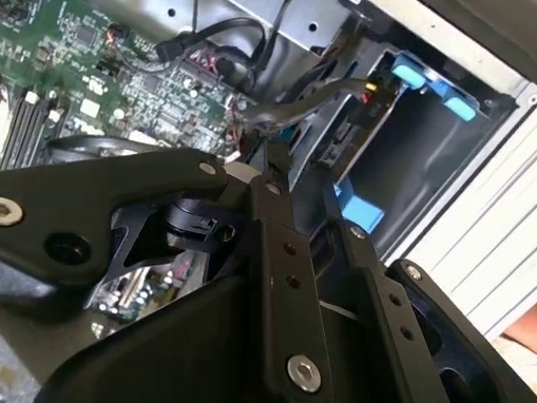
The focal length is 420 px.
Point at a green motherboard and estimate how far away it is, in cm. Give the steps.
Pixel: (45, 38)
Endpoints: (43, 137), (106, 16)
Span in the image = √((106 - 43)² + (137 - 16)²) = 136 px
Real span ≈ 10.8 cm
Depth = focal length × real span / span in the image = 420 × 10.8 / 136 = 33.4 cm
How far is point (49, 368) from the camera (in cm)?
5.9
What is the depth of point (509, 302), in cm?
46.8
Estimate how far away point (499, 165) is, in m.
0.390
